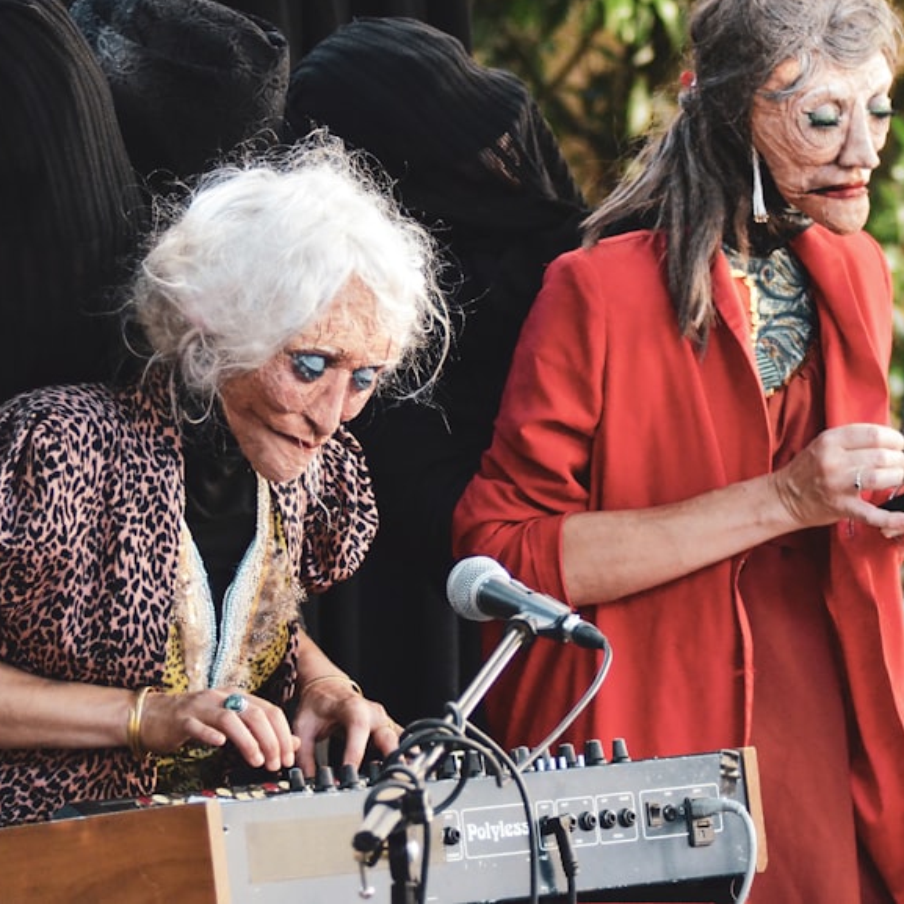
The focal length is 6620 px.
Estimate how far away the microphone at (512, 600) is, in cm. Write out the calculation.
Opposite edges: (446, 597), (604, 635)
Actual size across the view: about 16.0 cm
Size in pixels = sqrt((604 - 446)^2 + (635 - 597)^2) = 163 px
Distance = focal length * actual size / size in pixels = 6620 * 16.0 / 163 = 649.8 cm
